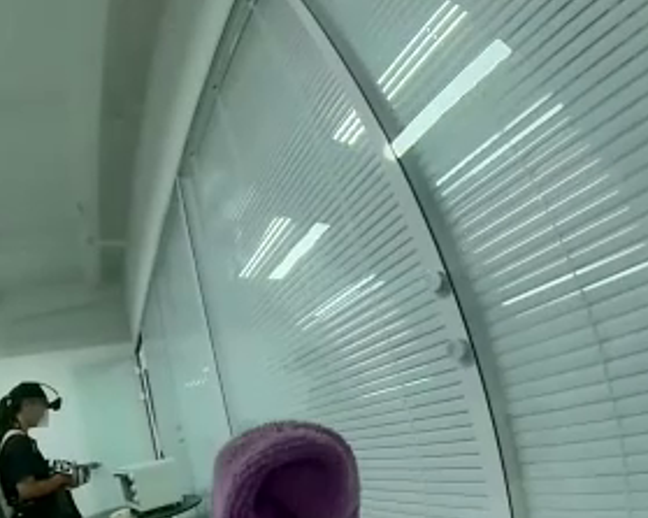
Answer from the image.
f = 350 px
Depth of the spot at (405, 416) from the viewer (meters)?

Looks like 0.60 m.

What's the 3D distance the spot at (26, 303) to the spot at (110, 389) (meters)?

~1.60 m

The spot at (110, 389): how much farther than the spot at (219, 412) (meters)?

Estimated 2.17 m.

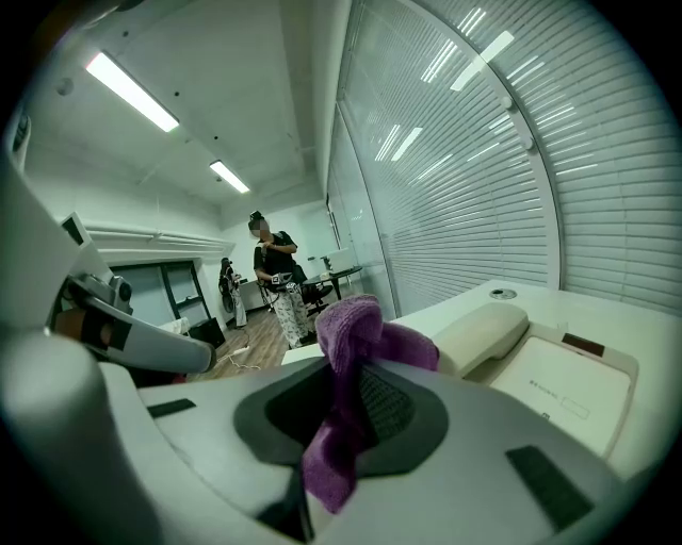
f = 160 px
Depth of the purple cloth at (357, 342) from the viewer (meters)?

Looks like 0.10 m.

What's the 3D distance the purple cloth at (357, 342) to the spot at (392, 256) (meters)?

~1.12 m

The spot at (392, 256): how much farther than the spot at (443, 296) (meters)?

Estimated 0.46 m.

